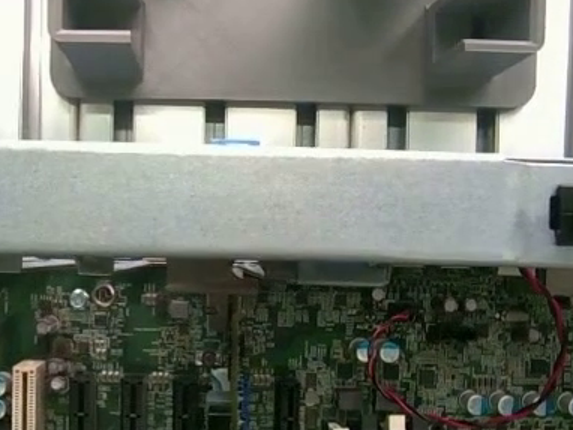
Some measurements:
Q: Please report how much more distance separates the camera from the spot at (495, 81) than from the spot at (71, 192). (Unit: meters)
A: 0.189 metres.
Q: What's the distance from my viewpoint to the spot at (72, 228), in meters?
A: 0.084 metres.
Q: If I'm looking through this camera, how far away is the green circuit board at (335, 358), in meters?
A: 0.239 metres.
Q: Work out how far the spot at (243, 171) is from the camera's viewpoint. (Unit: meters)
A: 0.088 metres.
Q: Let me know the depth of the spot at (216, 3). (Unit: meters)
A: 0.262 metres.
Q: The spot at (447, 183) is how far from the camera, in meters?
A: 0.092 metres.
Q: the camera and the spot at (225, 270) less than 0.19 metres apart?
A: Yes.
